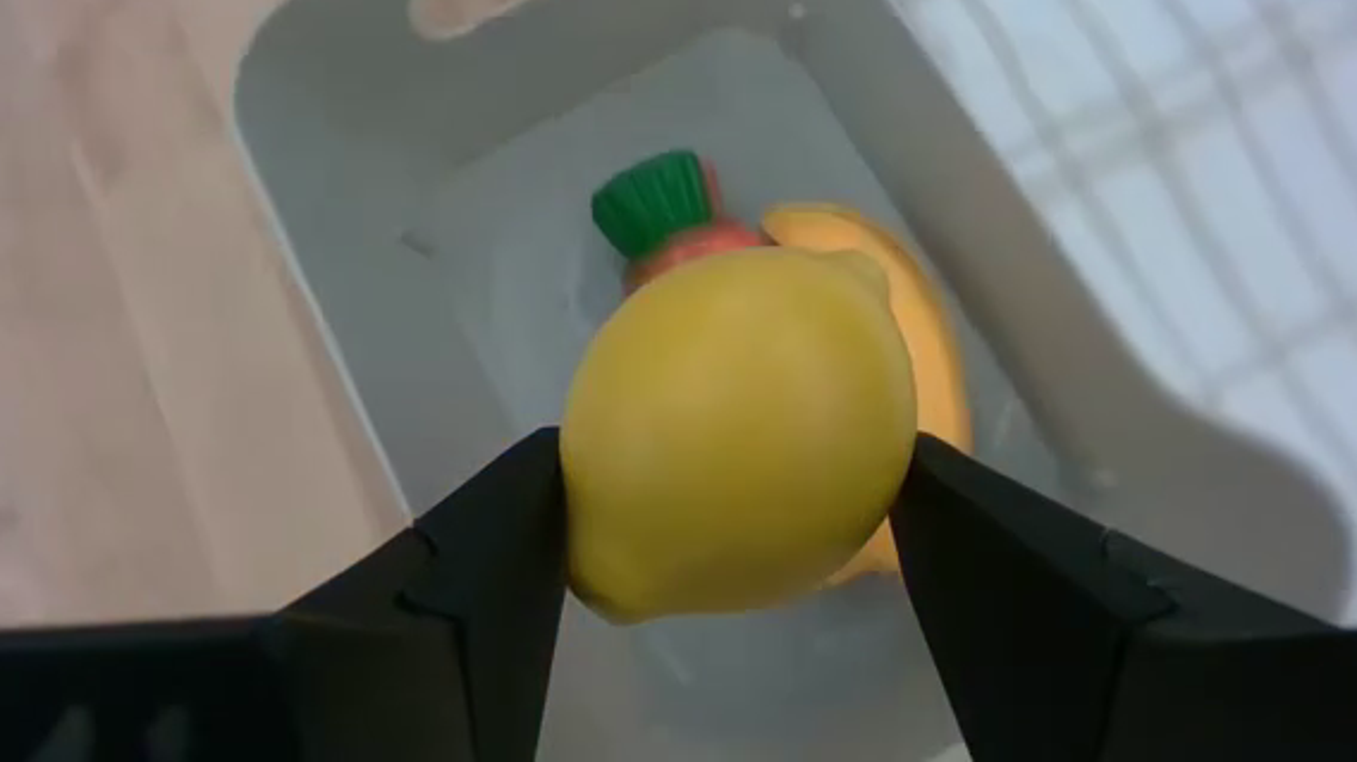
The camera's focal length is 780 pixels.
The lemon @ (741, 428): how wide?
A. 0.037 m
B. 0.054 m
A
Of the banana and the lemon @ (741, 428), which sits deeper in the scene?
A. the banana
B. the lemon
A
